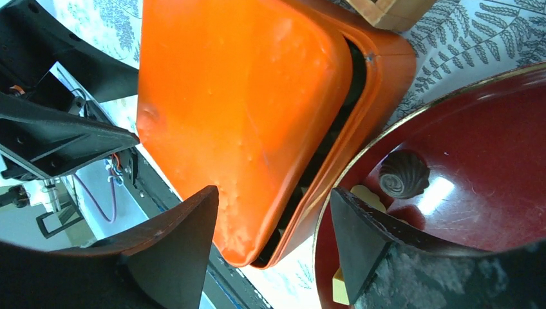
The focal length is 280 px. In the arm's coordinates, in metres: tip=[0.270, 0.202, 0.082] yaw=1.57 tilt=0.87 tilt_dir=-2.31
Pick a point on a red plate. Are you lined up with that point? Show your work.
Red plate: pixel (474, 133)
Going straight down, the gripper lands at: (290, 183)
Error right in the picture ≈ 0.076 m
Error up in the picture ≈ 0.030 m
Picture right, in the arm's axes = (cos(yaw), sin(yaw)) = (cos(1.57), sin(1.57)) = (0.001, 1.000)
Picture up, in the arm's axes = (-sin(yaw), cos(yaw)) = (-1.000, 0.001)
Move = error right × picture right + error up × picture up = 0.076 × (0.001, 1.000) + 0.030 × (-1.000, 0.001) = (-0.030, 0.076) m
Goal = tip + move = (0.270, 0.202) + (-0.030, 0.076) = (0.240, 0.278) m
Length of the move = √((-0.030)² + 0.076²) = 0.082 m
Lined up (within 0.02 m)? 0.082 ≥ 0.02, so no
